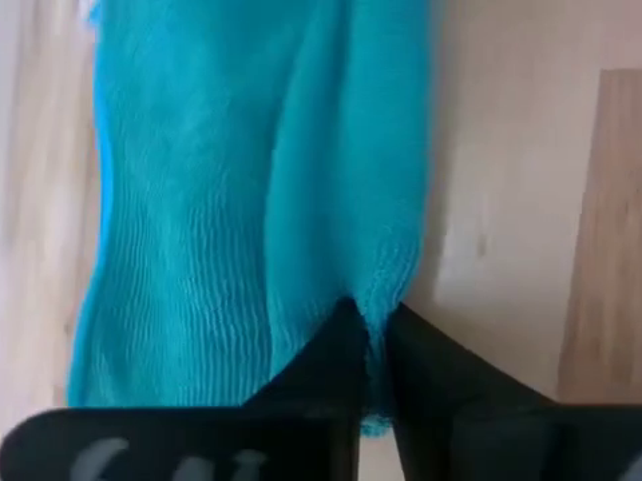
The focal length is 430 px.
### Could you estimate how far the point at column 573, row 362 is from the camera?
It's 3.5 inches away.

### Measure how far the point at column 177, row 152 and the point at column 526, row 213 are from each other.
I'd say 3.5 inches.

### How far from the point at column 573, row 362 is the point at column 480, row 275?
Roughly 1.0 inches.

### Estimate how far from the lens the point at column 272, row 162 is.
It's about 4.4 inches away.

